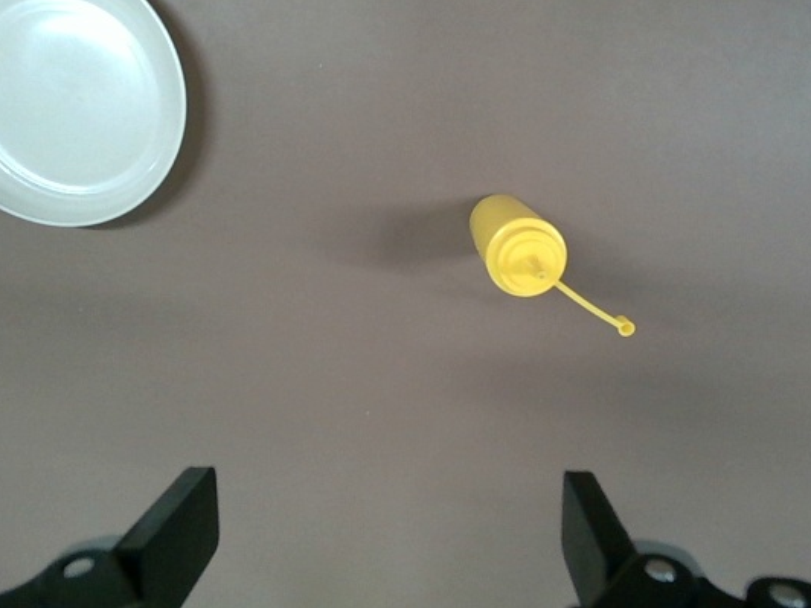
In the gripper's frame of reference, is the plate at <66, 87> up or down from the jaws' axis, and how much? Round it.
16 cm up in the wrist view.
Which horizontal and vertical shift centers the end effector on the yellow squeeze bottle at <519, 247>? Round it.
Translate 6 cm to the right and 5 cm up.
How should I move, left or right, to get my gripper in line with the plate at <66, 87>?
Left!
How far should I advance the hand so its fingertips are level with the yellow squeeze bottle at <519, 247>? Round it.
18 cm forward.
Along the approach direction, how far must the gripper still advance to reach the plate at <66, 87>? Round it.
Around 30 cm forward.
